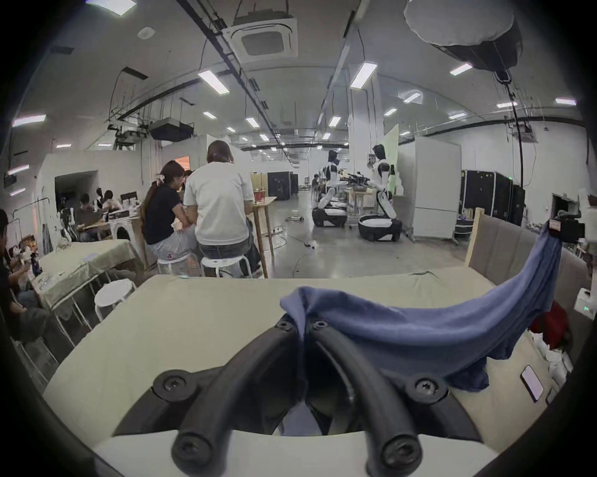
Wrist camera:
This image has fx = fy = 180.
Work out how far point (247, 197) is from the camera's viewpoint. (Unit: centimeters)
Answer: 111.4 cm or so.
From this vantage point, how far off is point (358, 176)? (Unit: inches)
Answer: I'd estimate 92.5 in.
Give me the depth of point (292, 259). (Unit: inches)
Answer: 84.3 in from the camera.
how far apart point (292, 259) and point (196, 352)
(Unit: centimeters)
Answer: Close to 175.7 cm.
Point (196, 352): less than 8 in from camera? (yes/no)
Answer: no
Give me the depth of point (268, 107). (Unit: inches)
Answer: Its depth is about 229.7 in.
